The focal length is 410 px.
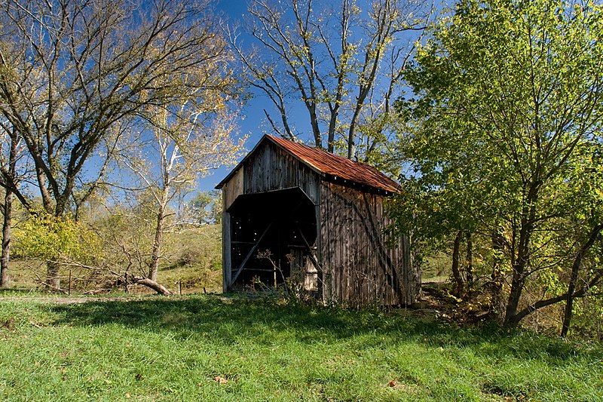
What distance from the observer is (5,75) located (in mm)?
14875

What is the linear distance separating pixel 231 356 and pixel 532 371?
408cm

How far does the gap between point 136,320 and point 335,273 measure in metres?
5.52

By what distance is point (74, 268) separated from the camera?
52.0 feet

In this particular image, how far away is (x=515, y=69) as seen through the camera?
318 inches

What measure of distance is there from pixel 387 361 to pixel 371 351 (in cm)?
49

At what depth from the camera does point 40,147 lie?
1680 cm

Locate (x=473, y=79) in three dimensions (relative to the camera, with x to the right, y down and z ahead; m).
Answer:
(3.52, -2.48, 8.42)

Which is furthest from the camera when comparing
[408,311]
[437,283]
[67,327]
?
[437,283]

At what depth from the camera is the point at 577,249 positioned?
8.41 metres

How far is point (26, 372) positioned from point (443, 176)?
7753mm

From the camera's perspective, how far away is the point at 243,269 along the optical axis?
50.8 feet

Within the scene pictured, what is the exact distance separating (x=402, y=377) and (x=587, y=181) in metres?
4.61

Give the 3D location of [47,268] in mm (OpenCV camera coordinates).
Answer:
(-9552, 2526, 15516)

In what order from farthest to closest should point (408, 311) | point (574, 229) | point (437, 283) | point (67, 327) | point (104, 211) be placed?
point (104, 211)
point (437, 283)
point (408, 311)
point (574, 229)
point (67, 327)

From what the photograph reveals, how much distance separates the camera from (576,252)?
325 inches

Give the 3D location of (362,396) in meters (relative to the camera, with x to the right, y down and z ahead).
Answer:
(0.69, 2.20, 4.65)

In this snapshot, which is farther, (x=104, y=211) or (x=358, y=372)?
(x=104, y=211)

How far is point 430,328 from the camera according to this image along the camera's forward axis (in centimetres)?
833

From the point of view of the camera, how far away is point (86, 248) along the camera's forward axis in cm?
1545

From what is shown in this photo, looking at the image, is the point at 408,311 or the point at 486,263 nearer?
the point at 486,263

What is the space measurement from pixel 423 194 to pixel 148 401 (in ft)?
22.4

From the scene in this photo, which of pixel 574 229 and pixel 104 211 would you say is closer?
pixel 574 229
